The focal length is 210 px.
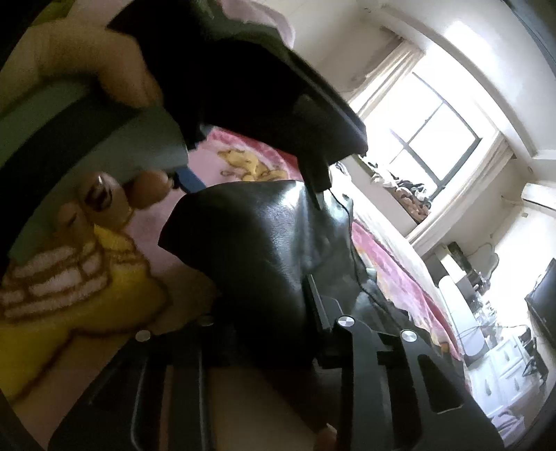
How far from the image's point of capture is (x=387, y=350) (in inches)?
2.51

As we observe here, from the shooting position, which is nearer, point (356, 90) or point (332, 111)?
point (332, 111)

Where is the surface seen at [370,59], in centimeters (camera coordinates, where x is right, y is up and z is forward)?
(127.4, 226.9, 197.6)

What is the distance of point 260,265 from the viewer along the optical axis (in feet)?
0.318

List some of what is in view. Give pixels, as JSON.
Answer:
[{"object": "bright window", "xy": [438, 145]}]

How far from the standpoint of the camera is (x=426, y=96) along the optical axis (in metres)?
2.217

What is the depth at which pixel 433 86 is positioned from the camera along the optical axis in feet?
6.656

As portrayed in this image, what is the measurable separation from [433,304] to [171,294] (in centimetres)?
76.1

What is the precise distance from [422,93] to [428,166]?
46.64 inches

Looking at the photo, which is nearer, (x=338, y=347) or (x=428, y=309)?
(x=338, y=347)

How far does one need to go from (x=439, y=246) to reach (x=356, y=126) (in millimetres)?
3053

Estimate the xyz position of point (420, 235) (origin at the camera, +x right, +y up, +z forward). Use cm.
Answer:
(181.3, -9.1, 222.6)

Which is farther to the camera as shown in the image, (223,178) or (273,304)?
(223,178)

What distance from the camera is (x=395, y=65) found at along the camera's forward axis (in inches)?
70.93

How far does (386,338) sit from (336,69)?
3128mm

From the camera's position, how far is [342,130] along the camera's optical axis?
8.6cm

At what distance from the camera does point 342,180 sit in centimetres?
124.9

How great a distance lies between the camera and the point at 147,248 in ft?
0.422
